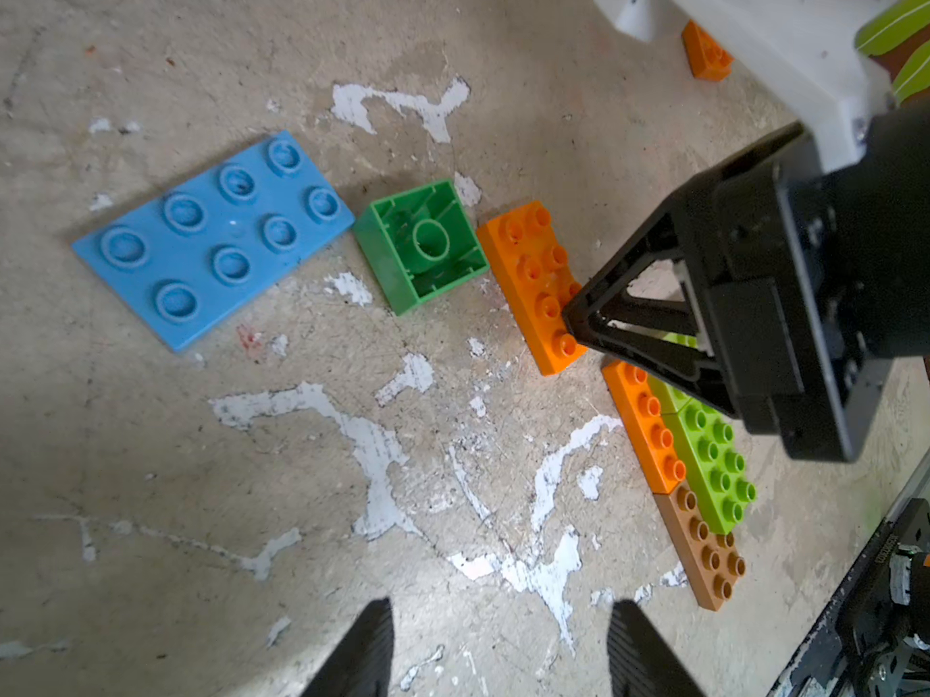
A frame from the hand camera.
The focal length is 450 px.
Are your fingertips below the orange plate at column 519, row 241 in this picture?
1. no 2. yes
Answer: 2
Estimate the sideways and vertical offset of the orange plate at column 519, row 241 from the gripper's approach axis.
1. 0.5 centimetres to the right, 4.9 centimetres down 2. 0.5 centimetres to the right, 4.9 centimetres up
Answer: 2
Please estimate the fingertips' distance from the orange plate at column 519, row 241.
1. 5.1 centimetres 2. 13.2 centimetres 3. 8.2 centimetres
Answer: 2
